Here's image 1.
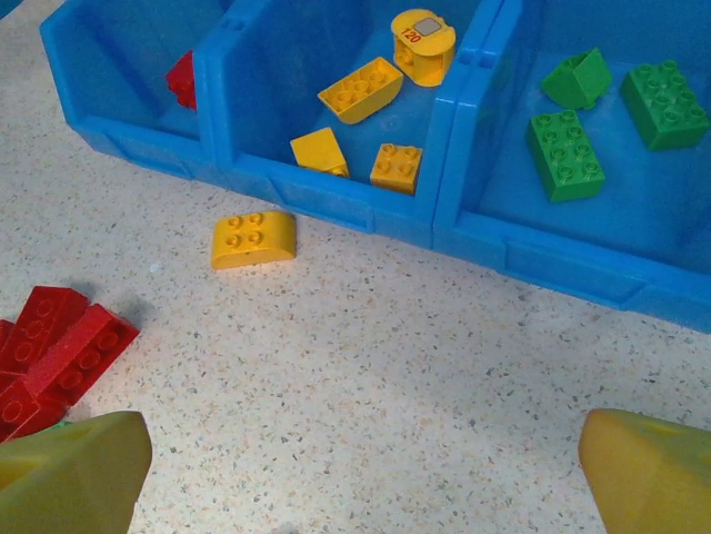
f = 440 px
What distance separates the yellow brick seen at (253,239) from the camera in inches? 12.0 inches
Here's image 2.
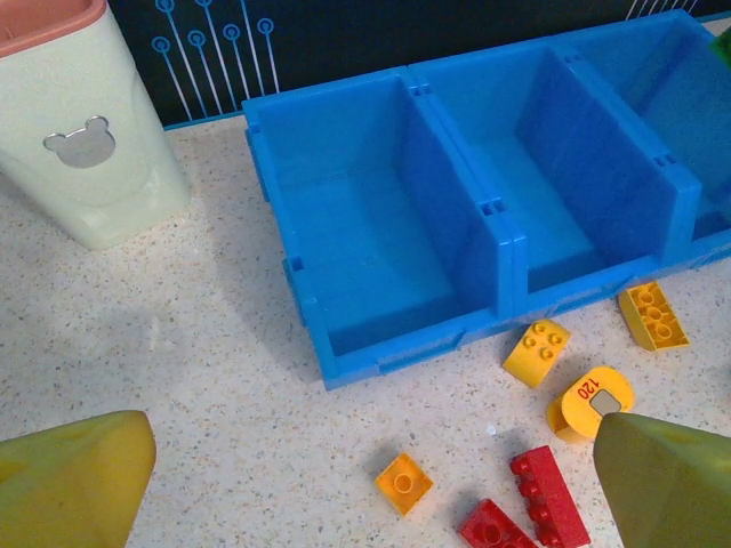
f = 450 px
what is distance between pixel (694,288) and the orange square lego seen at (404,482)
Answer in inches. 13.1 inches
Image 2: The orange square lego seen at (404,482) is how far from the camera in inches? 12.6 inches
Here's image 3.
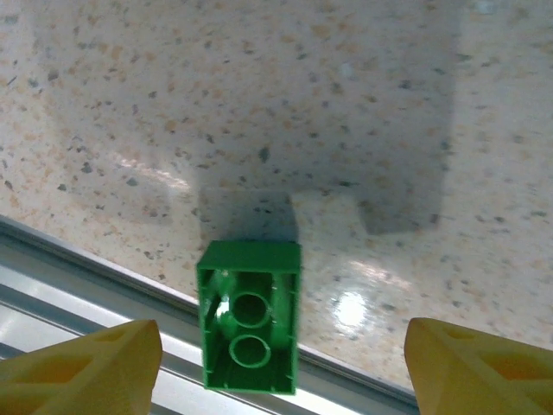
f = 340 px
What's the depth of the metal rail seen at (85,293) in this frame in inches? 5.2 inches
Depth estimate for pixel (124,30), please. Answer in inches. 4.0 inches
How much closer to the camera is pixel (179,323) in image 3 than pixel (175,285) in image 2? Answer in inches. 11.0 inches
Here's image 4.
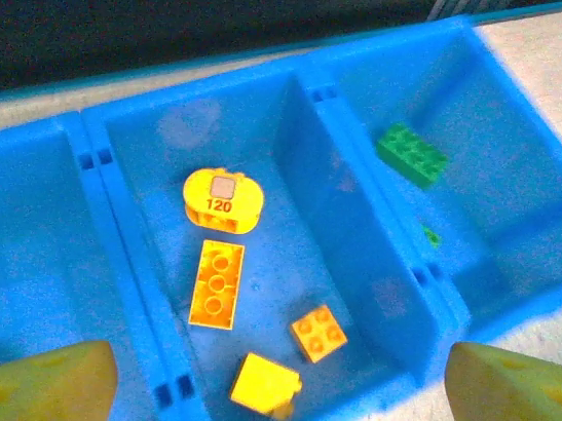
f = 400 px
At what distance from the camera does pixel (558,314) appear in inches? 14.2 inches
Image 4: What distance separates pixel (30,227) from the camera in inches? 11.8 inches
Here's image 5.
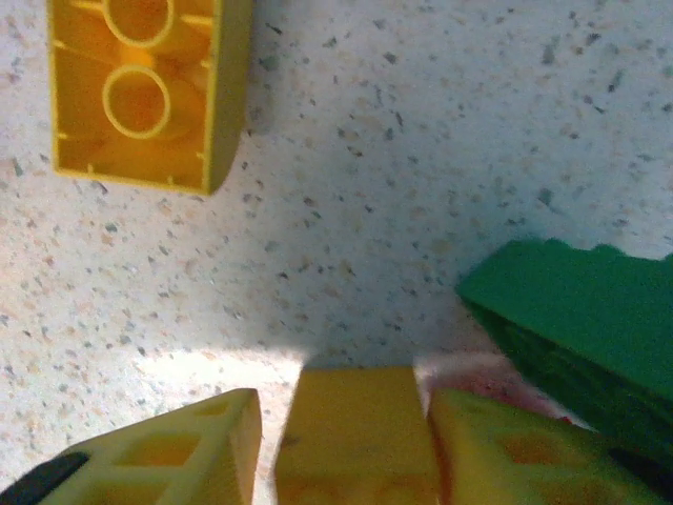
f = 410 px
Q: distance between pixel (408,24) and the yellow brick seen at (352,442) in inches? 3.5 inches
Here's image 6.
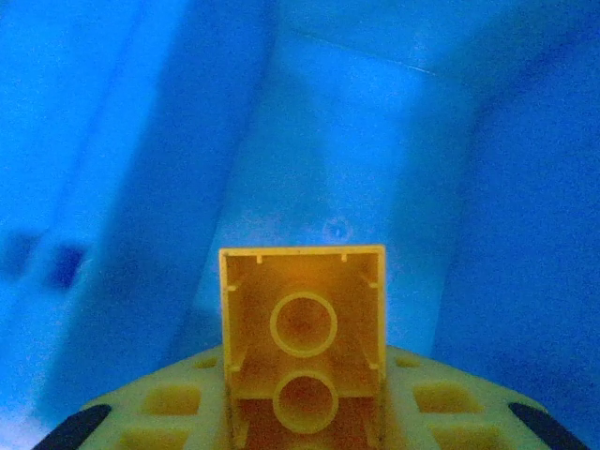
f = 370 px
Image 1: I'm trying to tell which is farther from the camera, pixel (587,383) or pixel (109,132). pixel (109,132)
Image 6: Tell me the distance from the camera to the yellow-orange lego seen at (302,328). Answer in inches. 3.2 inches
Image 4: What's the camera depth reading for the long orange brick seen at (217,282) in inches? 11.7 inches
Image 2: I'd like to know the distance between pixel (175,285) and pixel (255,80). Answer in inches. 10.6 inches
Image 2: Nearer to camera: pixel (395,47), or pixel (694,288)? pixel (694,288)
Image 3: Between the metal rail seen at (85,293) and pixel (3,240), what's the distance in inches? 1.5 inches
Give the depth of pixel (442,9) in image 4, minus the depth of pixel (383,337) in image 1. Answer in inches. 8.5 inches
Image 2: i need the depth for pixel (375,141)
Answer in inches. 17.8 inches
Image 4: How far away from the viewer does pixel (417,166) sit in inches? 14.8 inches
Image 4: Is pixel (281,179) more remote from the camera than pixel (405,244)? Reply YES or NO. YES
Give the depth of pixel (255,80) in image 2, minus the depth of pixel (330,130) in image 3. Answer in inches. 16.4 inches
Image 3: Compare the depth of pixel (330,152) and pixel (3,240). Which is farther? pixel (3,240)
